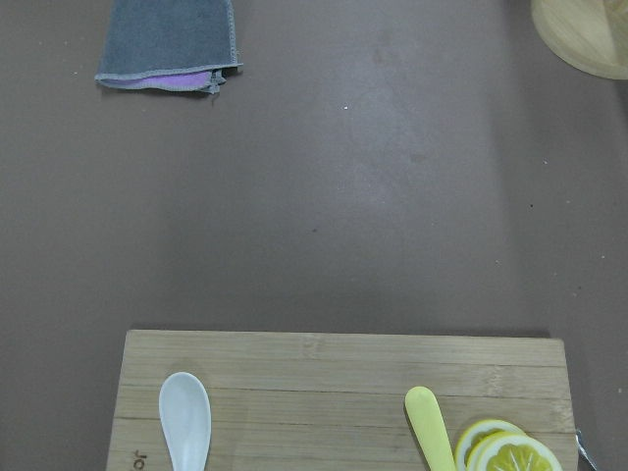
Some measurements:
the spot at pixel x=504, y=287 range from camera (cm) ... 36.5
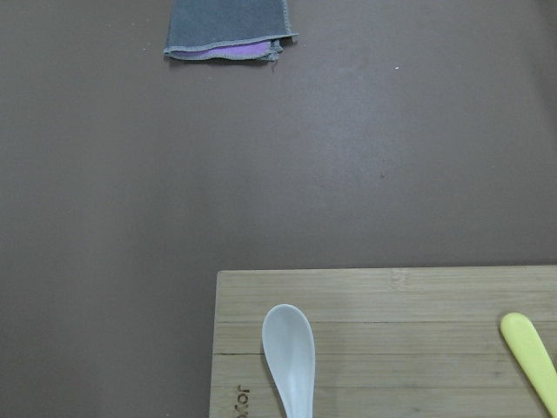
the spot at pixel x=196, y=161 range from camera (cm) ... 38.0
